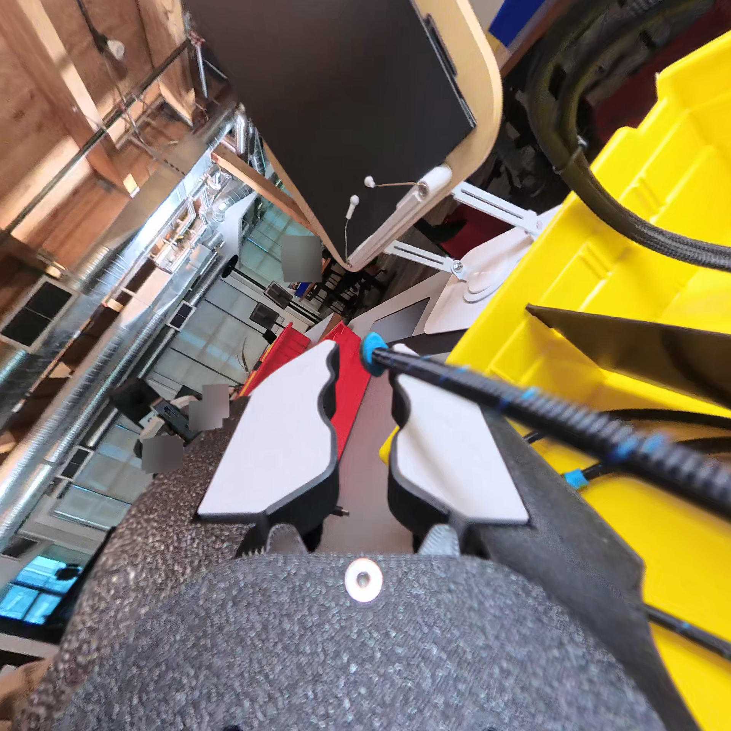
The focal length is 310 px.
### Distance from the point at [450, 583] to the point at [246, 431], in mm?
58 millimetres

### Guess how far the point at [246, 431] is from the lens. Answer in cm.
8.2 centimetres

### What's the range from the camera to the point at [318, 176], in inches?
15.6 inches

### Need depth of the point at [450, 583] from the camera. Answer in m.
0.049 metres

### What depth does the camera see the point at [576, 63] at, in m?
0.112 metres

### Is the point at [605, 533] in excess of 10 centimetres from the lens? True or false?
False

